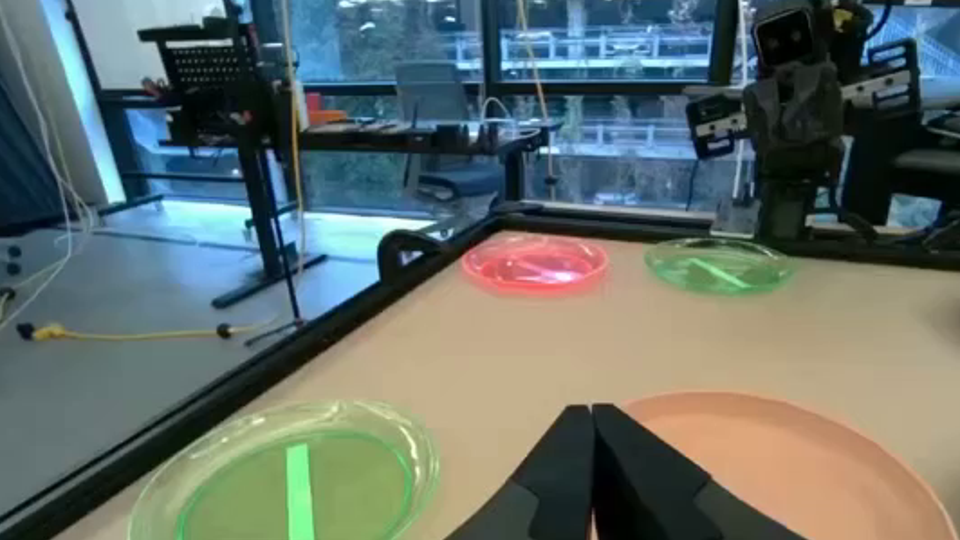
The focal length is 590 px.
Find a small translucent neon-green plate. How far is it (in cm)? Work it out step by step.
Position in the image: (726, 266)
Edges: (648, 266), (791, 266)
Apparent span = 791 − 648 = 143 px
Actual span ≈ 14.9 cm
Depth = focal length × actual span / apparent span = 590 × 14.9 / 143 = 61.5 cm
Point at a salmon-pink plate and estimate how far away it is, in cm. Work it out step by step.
Position in the image: (529, 264)
Edges: (462, 264), (607, 264)
Apparent span = 607 − 462 = 145 px
Actual span ≈ 16.0 cm
Depth = focal length × actual span / apparent span = 590 × 16.0 / 145 = 65.1 cm
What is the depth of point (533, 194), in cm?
262.6
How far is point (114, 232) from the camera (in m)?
4.02
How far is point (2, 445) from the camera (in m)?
1.89
